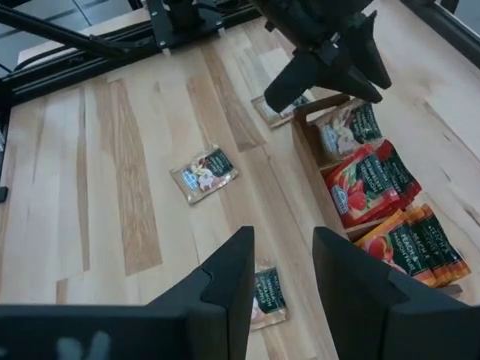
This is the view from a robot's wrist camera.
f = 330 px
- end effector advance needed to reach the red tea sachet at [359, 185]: 8.3 inches
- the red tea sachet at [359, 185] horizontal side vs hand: right
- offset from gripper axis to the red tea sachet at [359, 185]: right 3.8 inches, then down 2.4 inches
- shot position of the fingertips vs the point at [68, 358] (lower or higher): higher
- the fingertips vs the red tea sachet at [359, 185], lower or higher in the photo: lower
